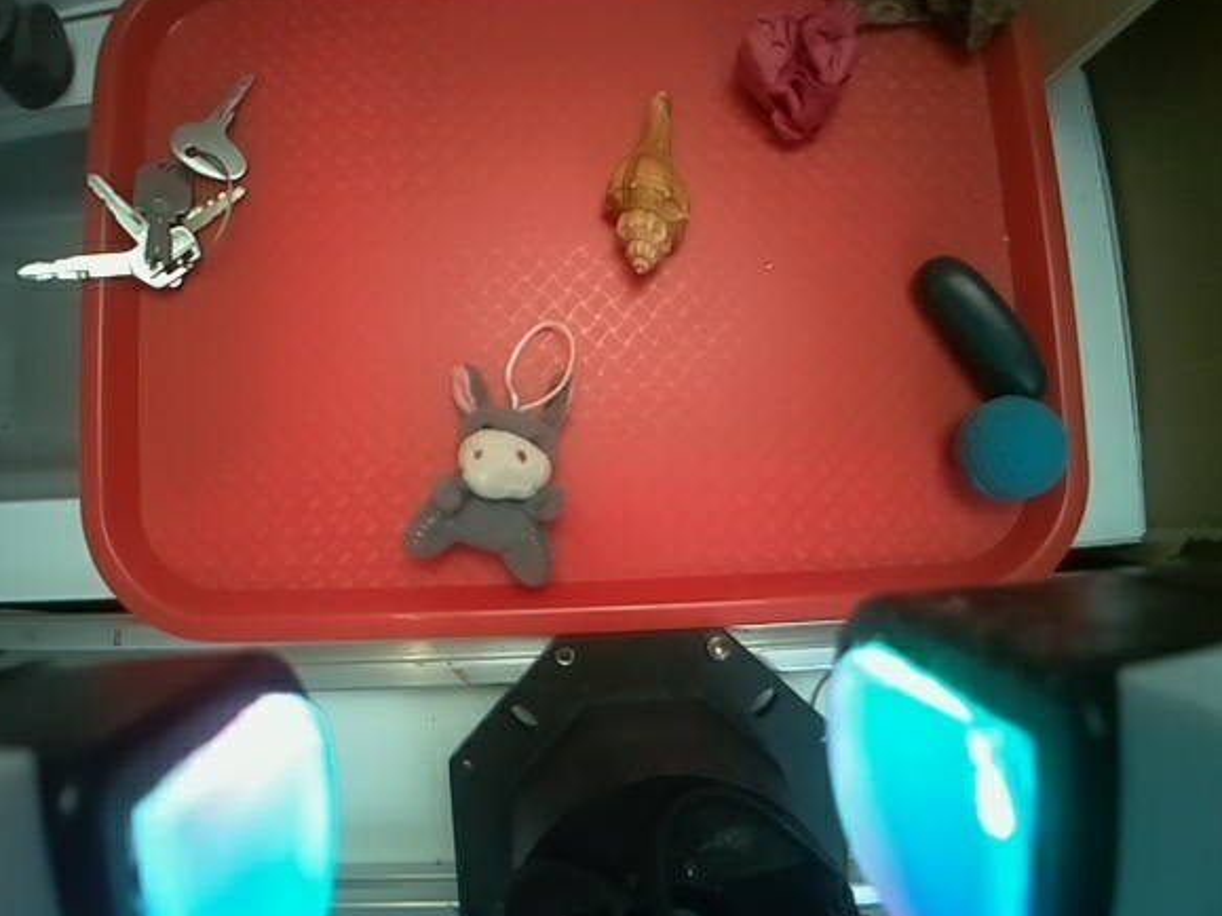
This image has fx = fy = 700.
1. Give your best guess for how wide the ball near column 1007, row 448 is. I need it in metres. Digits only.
0.042
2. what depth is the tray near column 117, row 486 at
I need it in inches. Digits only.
10.6
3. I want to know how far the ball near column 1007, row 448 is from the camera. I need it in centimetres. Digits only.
25.9
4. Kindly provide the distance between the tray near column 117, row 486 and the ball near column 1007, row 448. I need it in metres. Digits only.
0.350
